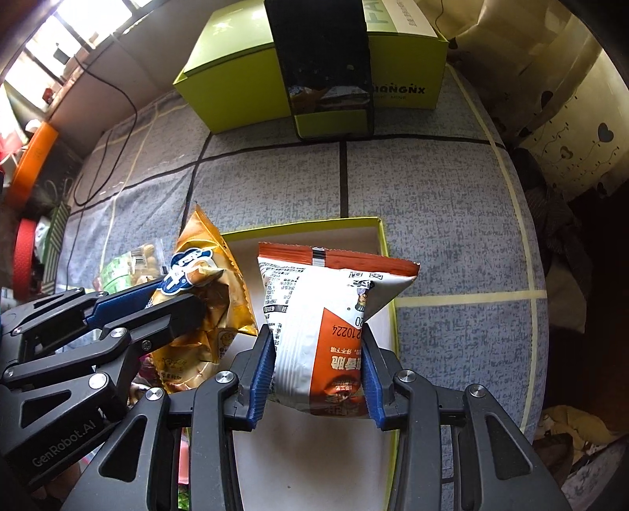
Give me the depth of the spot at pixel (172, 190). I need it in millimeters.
Approximately 242mm.
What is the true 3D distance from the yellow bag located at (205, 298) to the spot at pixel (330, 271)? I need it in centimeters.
6.5cm
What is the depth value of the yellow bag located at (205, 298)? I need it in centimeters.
Depth: 11.3cm.
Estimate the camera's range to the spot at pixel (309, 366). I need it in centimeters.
Its depth is about 9.2cm.
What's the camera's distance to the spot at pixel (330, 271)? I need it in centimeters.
Its depth is about 11.6cm.
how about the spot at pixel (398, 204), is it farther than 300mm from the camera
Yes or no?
no
